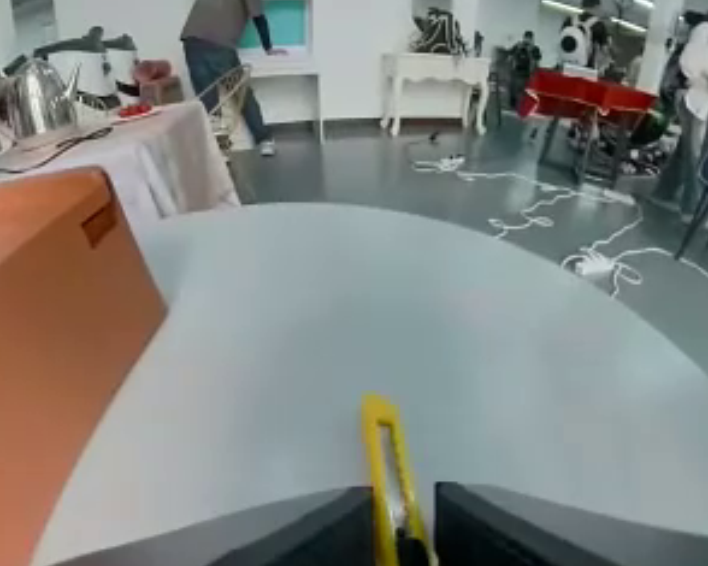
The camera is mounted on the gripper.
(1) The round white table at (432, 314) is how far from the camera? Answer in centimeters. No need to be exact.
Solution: around 17 cm
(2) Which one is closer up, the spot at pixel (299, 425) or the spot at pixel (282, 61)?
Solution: the spot at pixel (299, 425)
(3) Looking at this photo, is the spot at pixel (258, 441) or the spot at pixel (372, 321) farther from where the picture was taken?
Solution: the spot at pixel (372, 321)
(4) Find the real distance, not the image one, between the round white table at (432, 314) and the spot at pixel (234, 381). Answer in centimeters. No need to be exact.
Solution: around 9 cm
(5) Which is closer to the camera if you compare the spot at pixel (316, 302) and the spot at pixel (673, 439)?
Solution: the spot at pixel (673, 439)
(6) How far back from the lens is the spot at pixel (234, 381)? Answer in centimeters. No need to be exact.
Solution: around 14 cm
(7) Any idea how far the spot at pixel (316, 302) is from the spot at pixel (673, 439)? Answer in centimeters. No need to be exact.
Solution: around 17 cm
